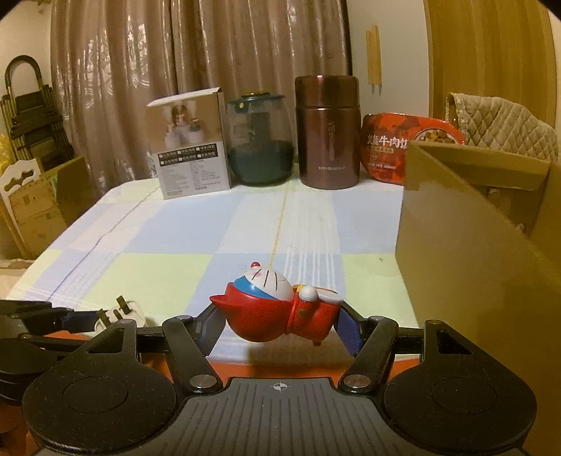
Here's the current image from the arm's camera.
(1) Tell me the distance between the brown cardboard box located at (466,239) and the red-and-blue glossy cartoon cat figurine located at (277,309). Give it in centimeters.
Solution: 10.7
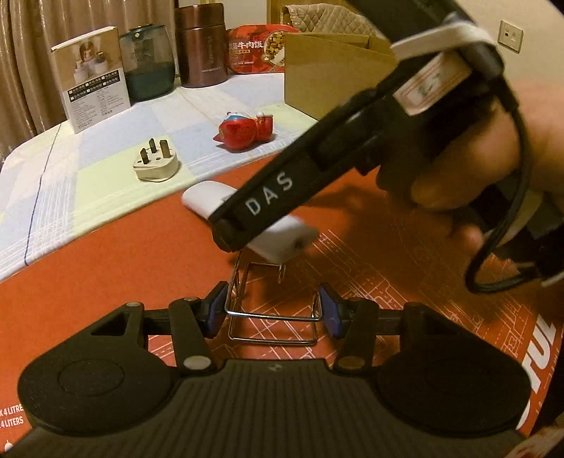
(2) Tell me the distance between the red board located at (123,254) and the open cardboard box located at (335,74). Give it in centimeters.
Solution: 32.0
